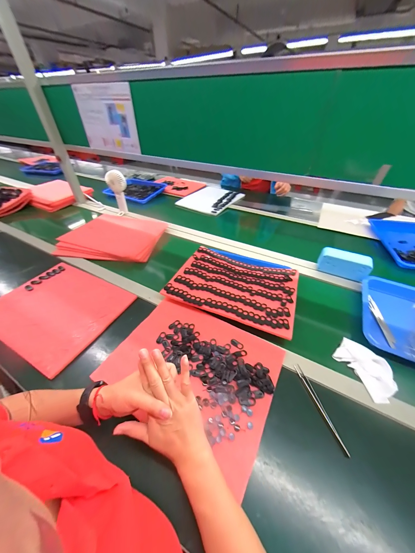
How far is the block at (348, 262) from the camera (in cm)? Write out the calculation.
Edges: (318, 258), (371, 271)
Real size ≈ 17.9 cm
Size in the image = √((371 - 318)² + (271 - 258)²) = 55 px
Focal length ≈ 190 px
Distance = focal length × real size / size in the image = 190 × 17.9 / 55 = 61.8 cm
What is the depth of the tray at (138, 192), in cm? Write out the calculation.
Edges: (102, 191), (166, 184)
Real size ≈ 39.9 cm
Size in the image = √((166 - 102)² + (191 - 184)²) = 64 px
Distance = focal length × real size / size in the image = 190 × 39.9 / 64 = 118.5 cm
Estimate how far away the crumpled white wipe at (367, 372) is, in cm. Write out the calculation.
Edges: (342, 340), (393, 395)
Real size ≈ 16.0 cm
Size in the image = √((393 - 342)² + (395 - 340)²) = 75 px
Distance = focal length × real size / size in the image = 190 × 16.0 / 75 = 40.5 cm
